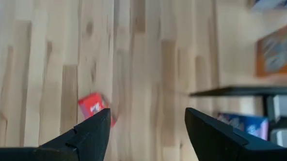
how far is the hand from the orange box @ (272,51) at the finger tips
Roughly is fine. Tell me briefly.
About 26cm from the orange box @ (272,51).
